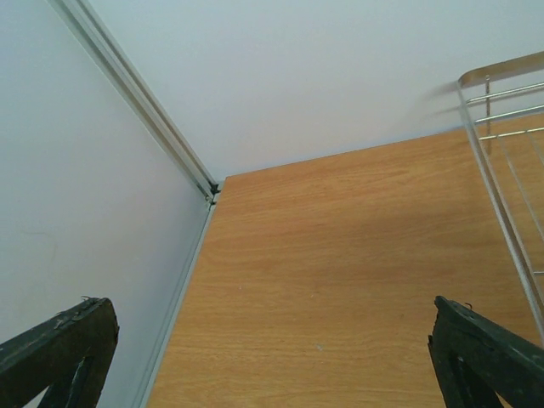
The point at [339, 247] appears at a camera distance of 42 cm.
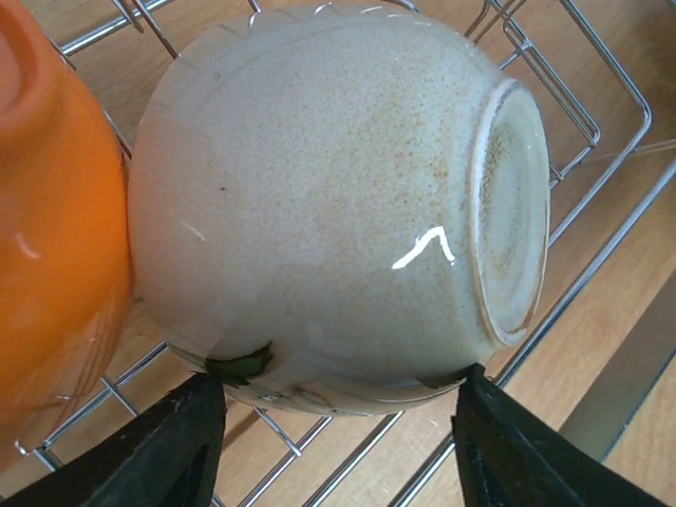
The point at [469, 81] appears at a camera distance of 8 cm.
